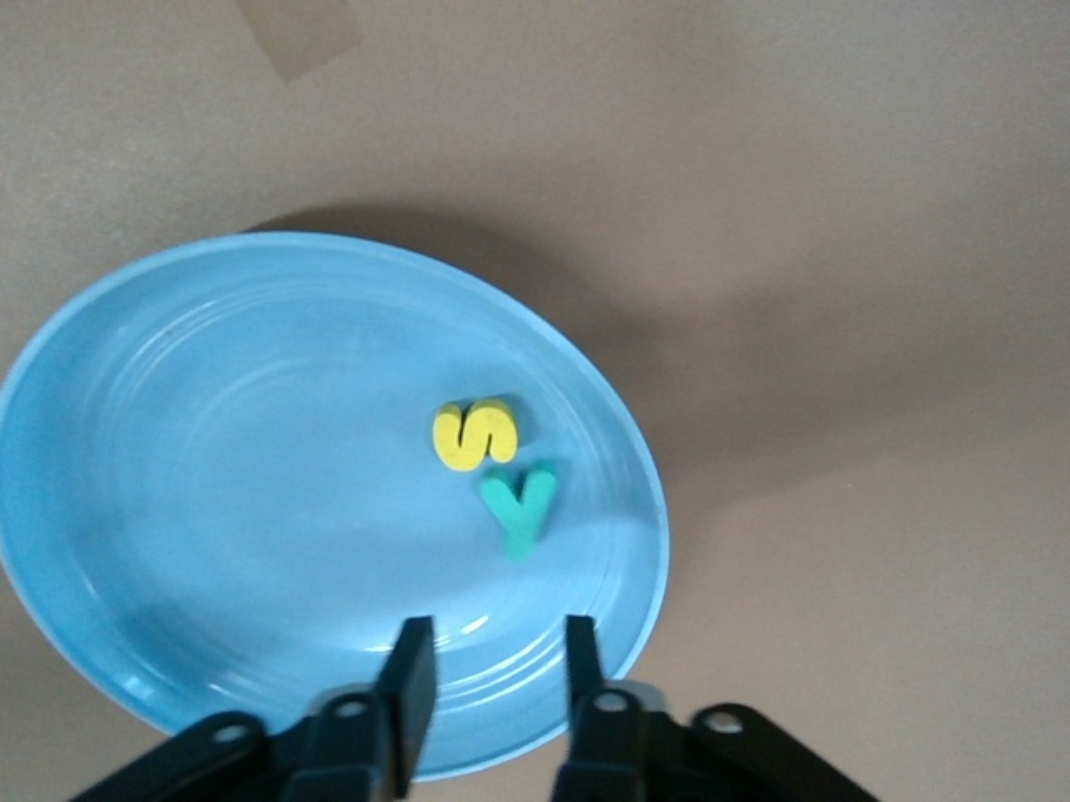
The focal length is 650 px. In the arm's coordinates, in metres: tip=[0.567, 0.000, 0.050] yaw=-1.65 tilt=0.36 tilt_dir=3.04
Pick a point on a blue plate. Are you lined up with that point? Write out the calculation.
Blue plate: pixel (231, 508)
Going straight down, the gripper lands at: (508, 532)
Gap right in the picture ≈ -0.091 m
Gap up in the picture ≈ 0.008 m
Picture right, in the arm's axes = (cos(yaw), sin(yaw)) = (cos(-1.65), sin(-1.65)) = (-0.079, -0.997)
Picture up, in the arm's axes = (-sin(yaw), cos(yaw)) = (0.997, -0.079)
Move = gap right × picture right + gap up × picture up = -0.091 × (-0.079, -0.997) + 0.008 × (0.997, -0.079) = (0.015, 0.090) m
New position = tip + move = (0.567, 0.000) + (0.015, 0.090) = (0.582, 0.090) m
Distance to move = √(0.015² + 0.090²) = 0.091 m
Lined up (within 0.02 m)? 0.091 ≥ 0.02, so no
